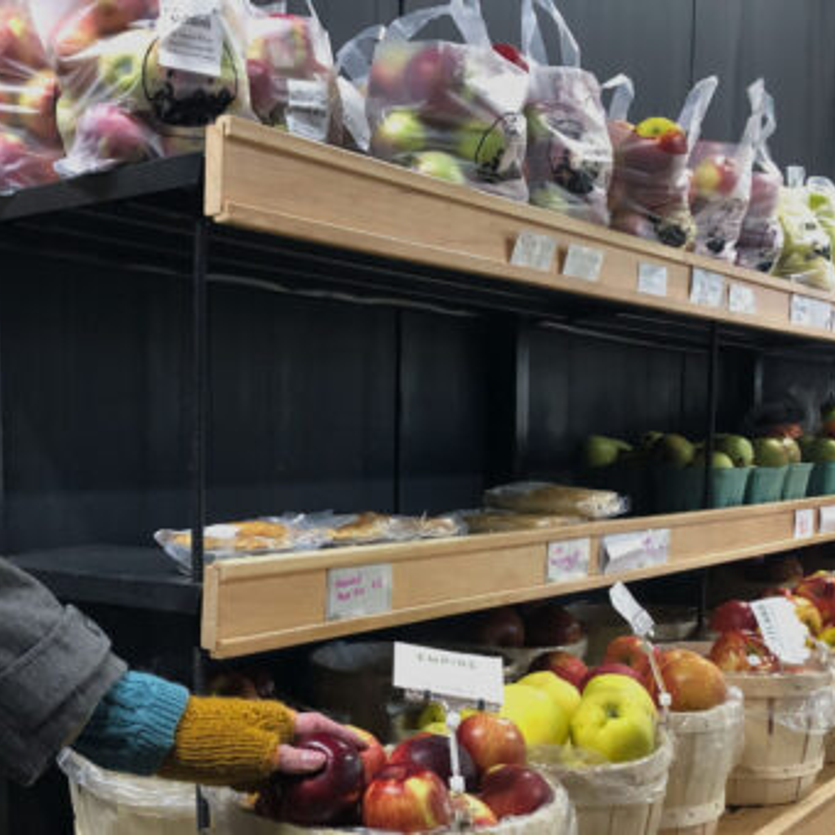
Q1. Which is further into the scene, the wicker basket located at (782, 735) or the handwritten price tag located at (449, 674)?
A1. the wicker basket

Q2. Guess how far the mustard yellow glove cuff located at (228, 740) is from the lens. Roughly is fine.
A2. 1.2m

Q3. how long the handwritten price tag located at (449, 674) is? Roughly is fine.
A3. 0.1m

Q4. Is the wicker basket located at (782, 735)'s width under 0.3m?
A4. yes

